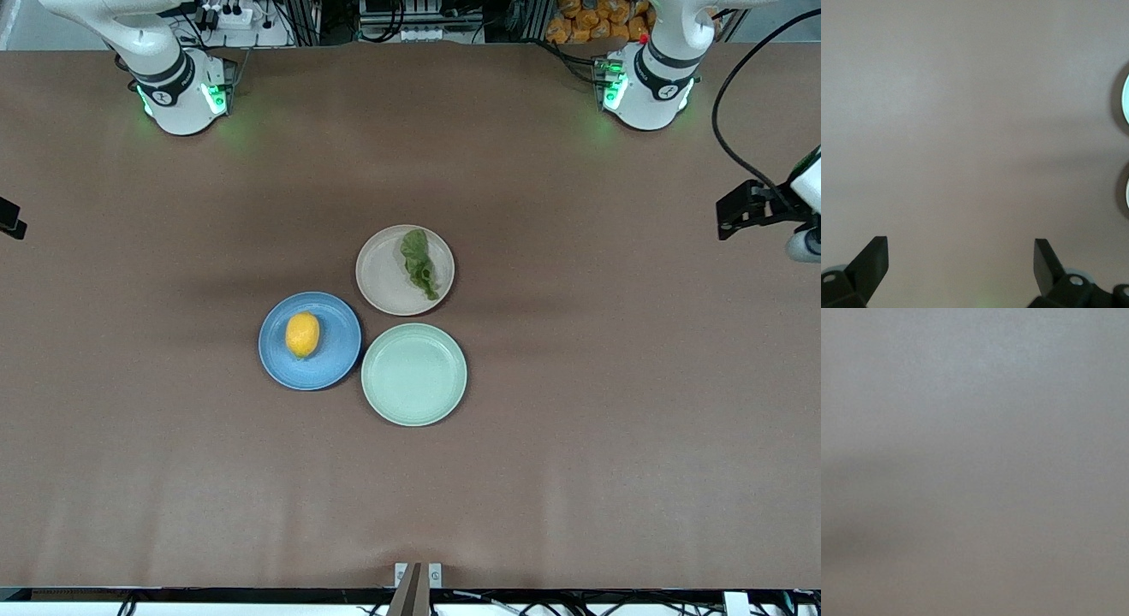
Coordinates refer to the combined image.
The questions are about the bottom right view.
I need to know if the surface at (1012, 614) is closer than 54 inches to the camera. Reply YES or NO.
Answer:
YES
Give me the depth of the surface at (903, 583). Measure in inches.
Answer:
23.5 inches
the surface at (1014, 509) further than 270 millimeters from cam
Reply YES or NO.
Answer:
YES
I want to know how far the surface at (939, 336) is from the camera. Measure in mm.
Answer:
556 millimeters
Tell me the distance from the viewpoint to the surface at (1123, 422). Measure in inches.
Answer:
23.9 inches
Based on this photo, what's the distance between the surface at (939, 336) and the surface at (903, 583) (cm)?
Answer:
33.1 centimeters
